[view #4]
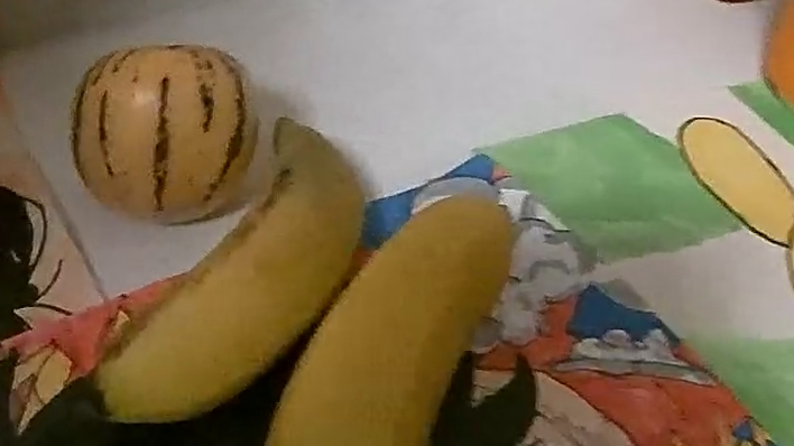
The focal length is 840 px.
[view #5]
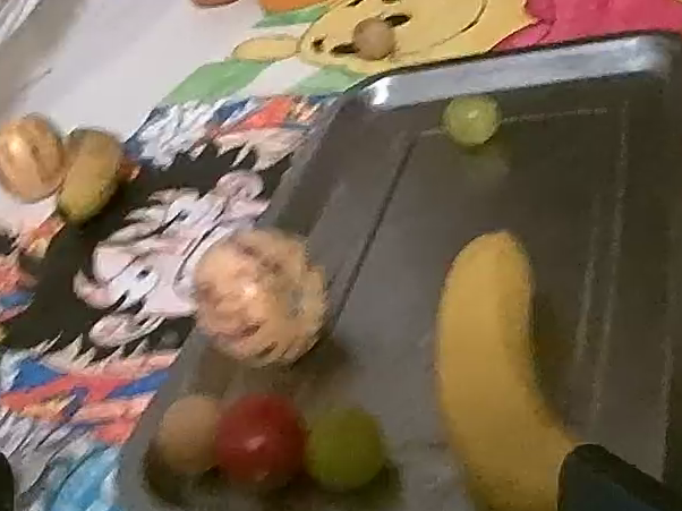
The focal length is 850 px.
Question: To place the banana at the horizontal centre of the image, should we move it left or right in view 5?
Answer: left

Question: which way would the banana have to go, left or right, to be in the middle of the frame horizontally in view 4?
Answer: right

